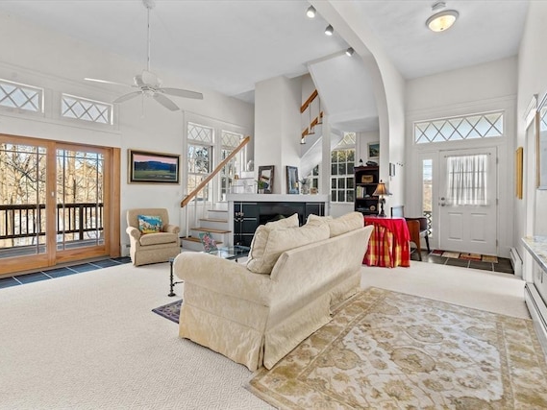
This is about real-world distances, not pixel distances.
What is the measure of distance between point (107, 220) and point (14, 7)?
3.25m

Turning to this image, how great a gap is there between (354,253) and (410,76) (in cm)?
473

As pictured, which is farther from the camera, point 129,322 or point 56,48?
point 56,48

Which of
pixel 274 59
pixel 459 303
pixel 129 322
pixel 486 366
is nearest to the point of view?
pixel 486 366

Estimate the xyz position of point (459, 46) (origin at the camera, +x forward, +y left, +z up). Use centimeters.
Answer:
(490, -304, 259)

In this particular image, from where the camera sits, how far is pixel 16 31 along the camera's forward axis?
13.7 ft

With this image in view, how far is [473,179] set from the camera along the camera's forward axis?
5.68 m

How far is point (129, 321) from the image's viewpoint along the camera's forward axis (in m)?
2.65

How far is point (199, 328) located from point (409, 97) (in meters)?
6.10

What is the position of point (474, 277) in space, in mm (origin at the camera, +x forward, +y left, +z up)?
(4102, -2737, -995)

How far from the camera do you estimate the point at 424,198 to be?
6.13 metres

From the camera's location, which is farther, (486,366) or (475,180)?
(475,180)

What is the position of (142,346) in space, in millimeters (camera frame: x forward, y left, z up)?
(2218, 975, -1052)

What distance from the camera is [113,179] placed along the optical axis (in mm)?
5300

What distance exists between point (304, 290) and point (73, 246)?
4.43 metres

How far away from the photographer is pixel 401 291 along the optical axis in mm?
3498

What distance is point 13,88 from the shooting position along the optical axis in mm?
4191

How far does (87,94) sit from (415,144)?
614 cm

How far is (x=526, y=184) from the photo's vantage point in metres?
3.88

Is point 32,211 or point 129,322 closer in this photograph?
point 129,322

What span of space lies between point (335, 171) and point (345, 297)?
4.37 m

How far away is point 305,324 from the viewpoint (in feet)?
7.68

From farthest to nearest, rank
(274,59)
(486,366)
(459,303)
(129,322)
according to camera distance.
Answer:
(274,59), (459,303), (129,322), (486,366)
